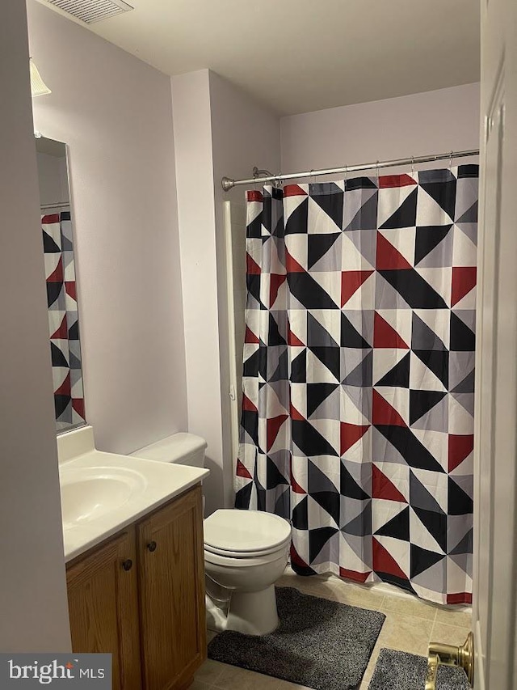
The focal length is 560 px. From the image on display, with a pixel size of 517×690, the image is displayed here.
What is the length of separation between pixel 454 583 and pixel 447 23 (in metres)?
2.38

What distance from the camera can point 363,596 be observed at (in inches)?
104

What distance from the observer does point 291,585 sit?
9.00 feet

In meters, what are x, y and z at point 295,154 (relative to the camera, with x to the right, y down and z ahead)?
(0.23, -1.17, 3.42)

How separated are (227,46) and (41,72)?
31.9 inches

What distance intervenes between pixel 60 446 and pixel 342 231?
1522 mm

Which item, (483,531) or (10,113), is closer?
(483,531)

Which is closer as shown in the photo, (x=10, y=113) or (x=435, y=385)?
(x=10, y=113)

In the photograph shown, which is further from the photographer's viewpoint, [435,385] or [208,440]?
[208,440]

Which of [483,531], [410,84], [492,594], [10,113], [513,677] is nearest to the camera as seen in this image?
[513,677]

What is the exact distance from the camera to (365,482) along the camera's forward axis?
264 centimetres

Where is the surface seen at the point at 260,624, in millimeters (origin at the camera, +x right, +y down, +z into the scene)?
(9, 1183, 2352)

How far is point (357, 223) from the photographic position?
2.53 m

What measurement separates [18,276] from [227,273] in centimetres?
182

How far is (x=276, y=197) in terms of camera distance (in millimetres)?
2773

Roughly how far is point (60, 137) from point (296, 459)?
1.77 m

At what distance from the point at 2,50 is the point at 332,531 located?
2.41 metres

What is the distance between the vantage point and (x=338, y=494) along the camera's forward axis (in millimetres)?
2713

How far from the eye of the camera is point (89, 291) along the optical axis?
91.0 inches

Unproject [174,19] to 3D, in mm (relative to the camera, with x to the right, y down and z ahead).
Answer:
(-330, -1268, 2170)

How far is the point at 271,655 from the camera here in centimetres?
222

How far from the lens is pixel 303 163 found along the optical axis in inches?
134

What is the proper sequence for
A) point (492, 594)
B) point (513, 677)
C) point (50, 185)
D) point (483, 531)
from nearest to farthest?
point (513, 677)
point (492, 594)
point (483, 531)
point (50, 185)
